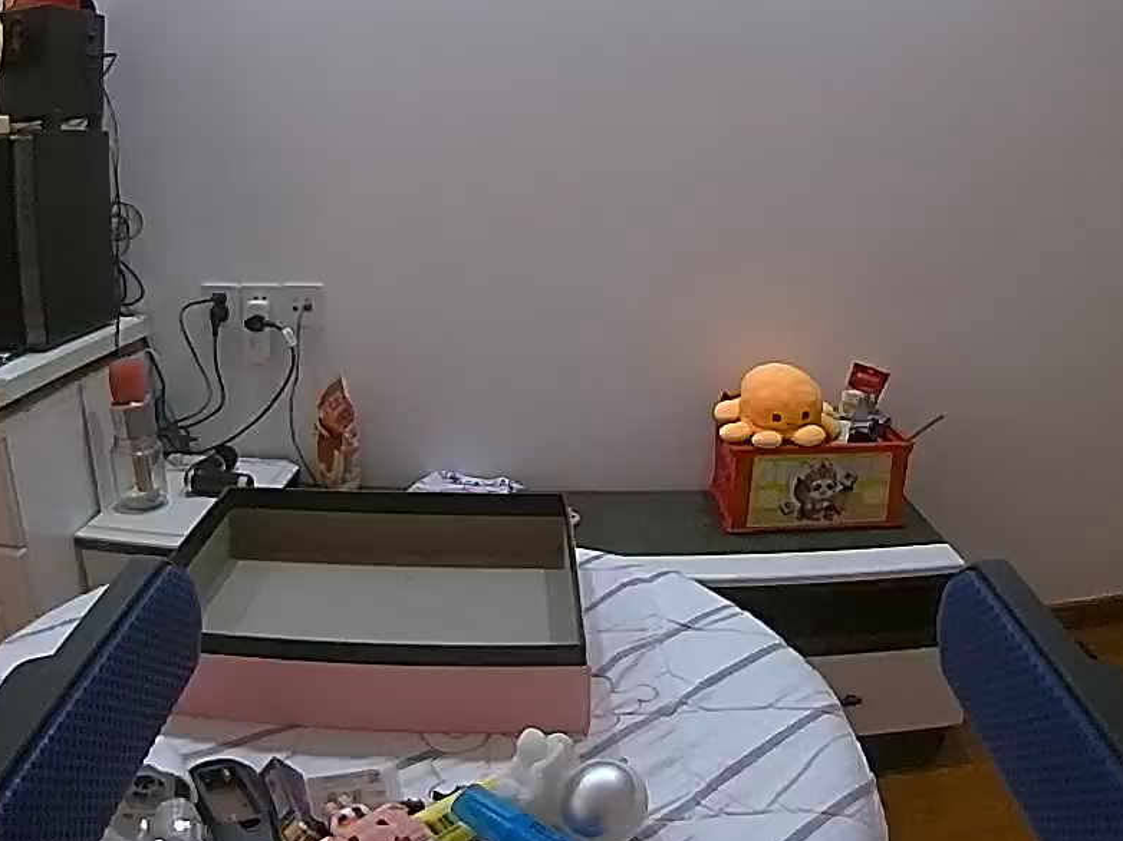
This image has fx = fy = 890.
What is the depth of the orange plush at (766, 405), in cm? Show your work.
Actual size ≈ 18.5 cm
Endpoints: (717, 407), (823, 403)
Size in pixels = √((823 - 717)² + (407 - 403)²) = 106 px
Depth = focal length × actual size / size in pixels = 890 × 18.5 / 106 = 155.3 cm
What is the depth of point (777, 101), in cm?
155.8
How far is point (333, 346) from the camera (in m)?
1.637
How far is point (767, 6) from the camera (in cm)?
152.8
